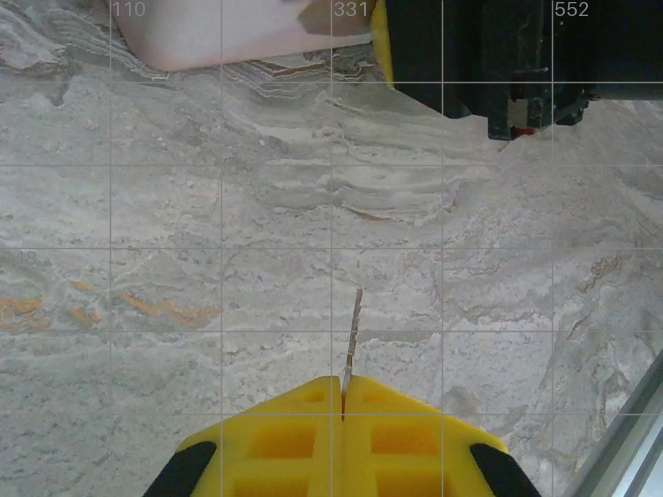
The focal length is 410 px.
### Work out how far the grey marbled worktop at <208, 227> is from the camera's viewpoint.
About 153 millimetres.

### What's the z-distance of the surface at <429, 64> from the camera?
About 159 millimetres.

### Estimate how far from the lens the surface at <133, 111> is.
About 148 millimetres.

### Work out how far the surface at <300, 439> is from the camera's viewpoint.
About 72 millimetres.

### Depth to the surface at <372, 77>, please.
About 219 millimetres.

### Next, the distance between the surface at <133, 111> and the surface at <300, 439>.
About 133 millimetres.

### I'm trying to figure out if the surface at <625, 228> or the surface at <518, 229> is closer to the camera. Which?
The surface at <518, 229>.

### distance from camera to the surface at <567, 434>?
About 235 millimetres.

